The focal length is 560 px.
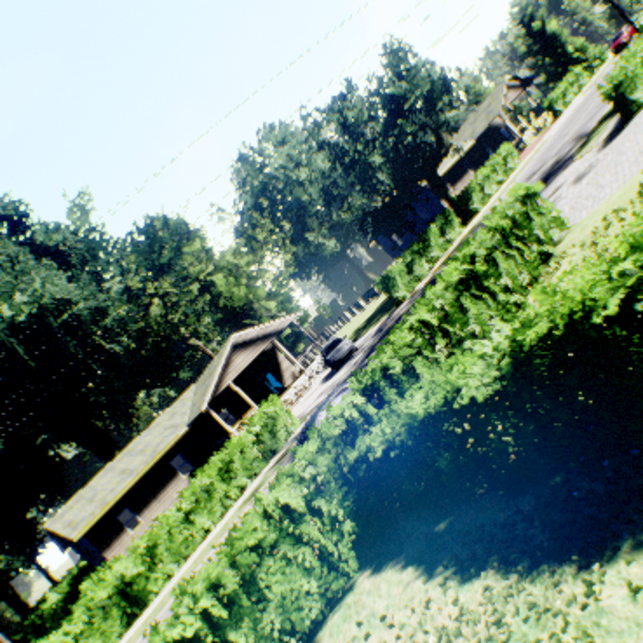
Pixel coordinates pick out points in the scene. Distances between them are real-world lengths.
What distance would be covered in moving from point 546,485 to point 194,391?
42178 mm

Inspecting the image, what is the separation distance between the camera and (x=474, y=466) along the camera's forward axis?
788 cm

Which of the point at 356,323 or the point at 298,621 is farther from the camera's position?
the point at 356,323

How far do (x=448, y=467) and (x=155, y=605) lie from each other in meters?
17.8

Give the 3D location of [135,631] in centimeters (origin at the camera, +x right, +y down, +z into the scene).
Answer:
(-688, 1155, 2020)

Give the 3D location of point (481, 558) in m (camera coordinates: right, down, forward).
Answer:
(2.00, 2.96, 6.67)

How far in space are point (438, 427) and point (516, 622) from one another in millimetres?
2782

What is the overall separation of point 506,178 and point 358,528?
138 feet

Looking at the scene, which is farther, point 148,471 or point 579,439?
point 148,471

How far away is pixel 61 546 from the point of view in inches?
1708

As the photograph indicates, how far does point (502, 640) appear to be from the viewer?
205 inches

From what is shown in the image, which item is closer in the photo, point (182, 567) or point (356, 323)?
point (182, 567)

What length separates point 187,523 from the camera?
24.7 m

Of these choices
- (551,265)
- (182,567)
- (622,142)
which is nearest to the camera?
(551,265)

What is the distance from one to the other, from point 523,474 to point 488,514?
766mm

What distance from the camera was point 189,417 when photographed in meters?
41.3

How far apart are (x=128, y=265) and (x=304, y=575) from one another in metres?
60.2

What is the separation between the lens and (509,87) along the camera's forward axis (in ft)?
202

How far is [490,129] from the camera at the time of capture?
216 feet

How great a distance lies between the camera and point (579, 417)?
6611 mm

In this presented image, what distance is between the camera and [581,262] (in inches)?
468

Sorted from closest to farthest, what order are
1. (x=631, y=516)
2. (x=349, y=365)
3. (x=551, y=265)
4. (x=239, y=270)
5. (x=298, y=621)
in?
1. (x=631, y=516)
2. (x=298, y=621)
3. (x=551, y=265)
4. (x=349, y=365)
5. (x=239, y=270)

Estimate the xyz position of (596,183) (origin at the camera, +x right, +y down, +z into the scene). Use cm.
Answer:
(884, -434, 1786)
